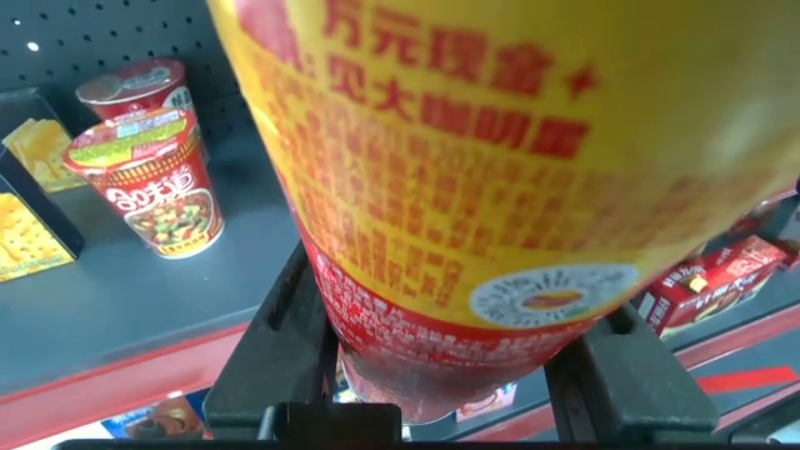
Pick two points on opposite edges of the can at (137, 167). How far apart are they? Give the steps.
True span ~ 12.0 cm
Opposite edges: (124, 115), (160, 255)
Span in pixels = sqrt((160 - 124)**2 + (255 - 115)**2) = 145 px
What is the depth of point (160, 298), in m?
0.329
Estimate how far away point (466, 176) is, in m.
0.038
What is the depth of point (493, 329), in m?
0.060
